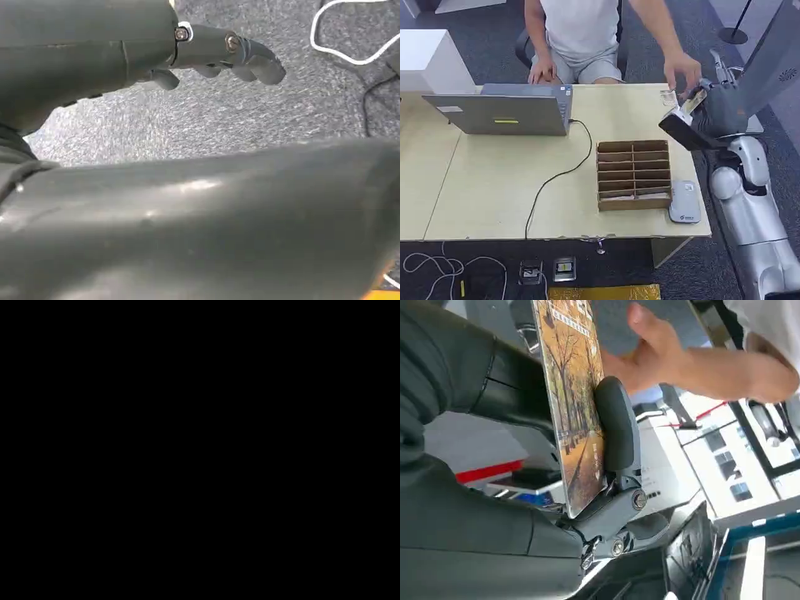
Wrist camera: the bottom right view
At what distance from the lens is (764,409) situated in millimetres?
1718

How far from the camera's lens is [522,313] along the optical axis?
5.510 feet

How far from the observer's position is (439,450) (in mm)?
3156

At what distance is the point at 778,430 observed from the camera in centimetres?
169.4

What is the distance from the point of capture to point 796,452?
4919mm
